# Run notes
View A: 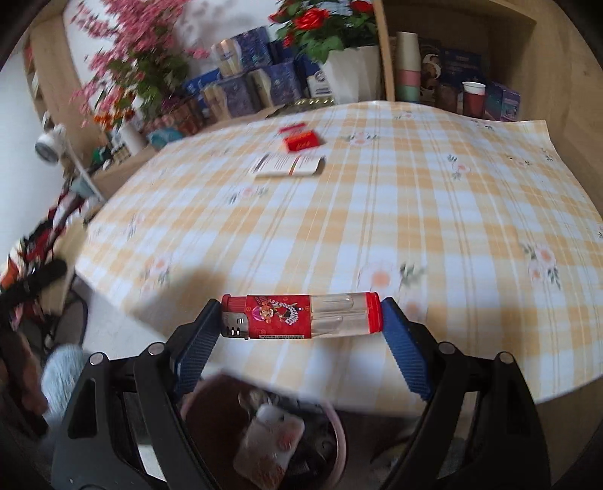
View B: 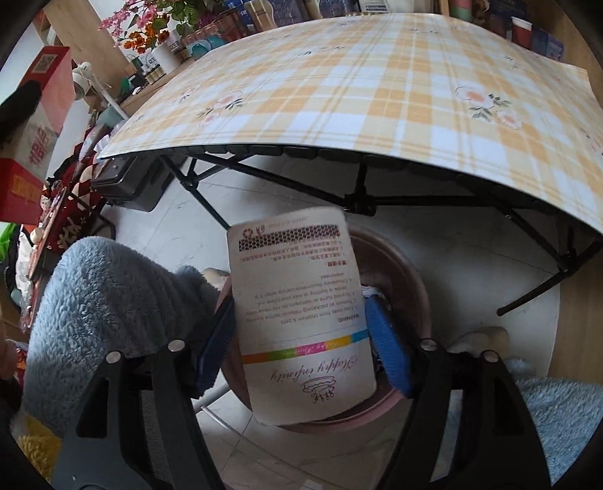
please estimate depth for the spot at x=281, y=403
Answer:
approximately 3.8 inches
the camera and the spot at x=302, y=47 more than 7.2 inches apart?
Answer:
yes
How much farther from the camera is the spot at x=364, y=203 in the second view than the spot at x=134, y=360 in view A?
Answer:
10.4 inches
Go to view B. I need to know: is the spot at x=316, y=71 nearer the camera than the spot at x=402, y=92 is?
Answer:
no
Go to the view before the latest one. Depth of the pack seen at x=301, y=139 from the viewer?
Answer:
approximately 14.5 inches
